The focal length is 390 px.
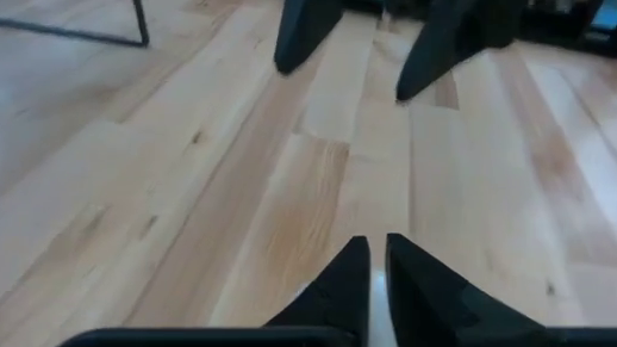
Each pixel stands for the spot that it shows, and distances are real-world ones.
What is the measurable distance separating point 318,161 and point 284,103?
7.7 cm

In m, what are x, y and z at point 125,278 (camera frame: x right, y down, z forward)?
(-0.084, 0.049, 0.184)

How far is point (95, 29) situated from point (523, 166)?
39.9 cm

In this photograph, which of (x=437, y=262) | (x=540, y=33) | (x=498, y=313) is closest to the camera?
(x=498, y=313)

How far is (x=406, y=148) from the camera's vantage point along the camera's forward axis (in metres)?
0.28

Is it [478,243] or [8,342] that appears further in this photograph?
[478,243]

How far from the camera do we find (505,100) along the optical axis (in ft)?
1.16

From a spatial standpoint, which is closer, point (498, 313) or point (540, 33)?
point (498, 313)

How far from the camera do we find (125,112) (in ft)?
0.93

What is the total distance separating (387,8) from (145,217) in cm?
41.2

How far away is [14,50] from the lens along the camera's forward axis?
33.7 centimetres

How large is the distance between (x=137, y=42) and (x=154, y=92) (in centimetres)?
9.2

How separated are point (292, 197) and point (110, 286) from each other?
10.3 centimetres

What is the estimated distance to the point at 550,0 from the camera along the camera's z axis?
6.78 inches

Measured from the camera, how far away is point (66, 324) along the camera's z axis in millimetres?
165

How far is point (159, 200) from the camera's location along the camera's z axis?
0.729 ft

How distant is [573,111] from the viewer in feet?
1.15

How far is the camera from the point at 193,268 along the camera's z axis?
19.0 centimetres

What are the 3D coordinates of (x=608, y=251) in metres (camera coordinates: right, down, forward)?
(0.182, 0.047, 0.217)

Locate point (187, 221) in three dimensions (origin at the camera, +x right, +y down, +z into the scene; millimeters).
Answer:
(-64, 26, 212)

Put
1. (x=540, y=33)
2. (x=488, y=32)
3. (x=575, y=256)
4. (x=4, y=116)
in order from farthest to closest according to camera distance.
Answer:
(x=540, y=33), (x=4, y=116), (x=575, y=256), (x=488, y=32)

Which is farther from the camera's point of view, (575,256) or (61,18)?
(61,18)

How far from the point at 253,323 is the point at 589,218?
22.3 cm
